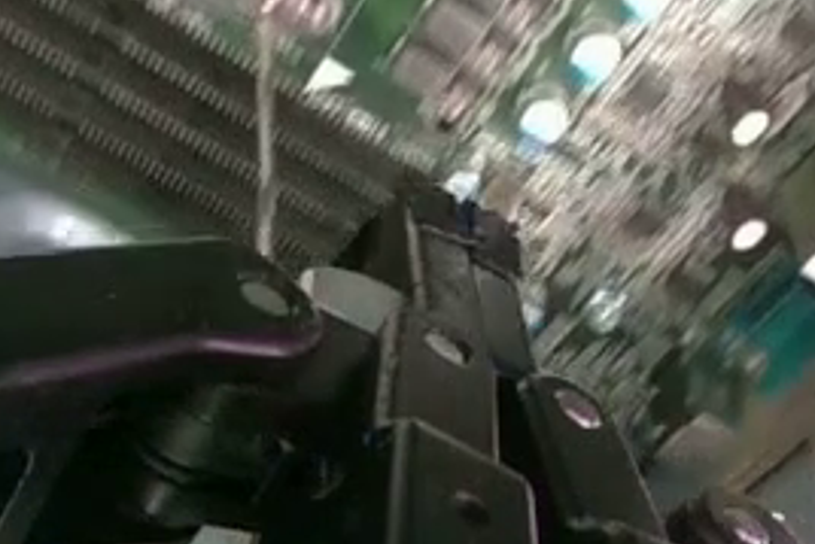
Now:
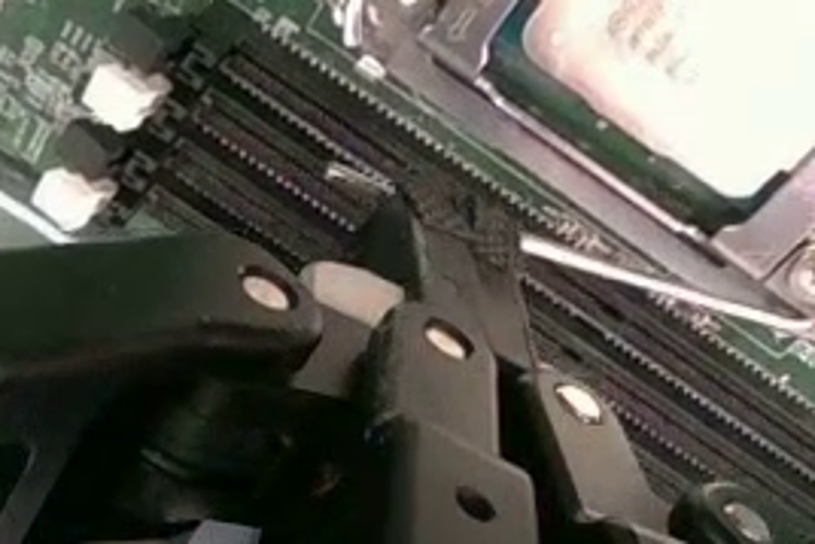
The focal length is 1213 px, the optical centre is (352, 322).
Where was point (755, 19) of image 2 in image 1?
out of view
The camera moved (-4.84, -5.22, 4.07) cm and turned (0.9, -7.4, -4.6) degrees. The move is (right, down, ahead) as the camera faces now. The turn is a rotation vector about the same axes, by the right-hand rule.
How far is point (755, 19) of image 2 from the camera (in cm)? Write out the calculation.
In image 1: out of view, so can't triangulate
Depth ~ 14.8 cm
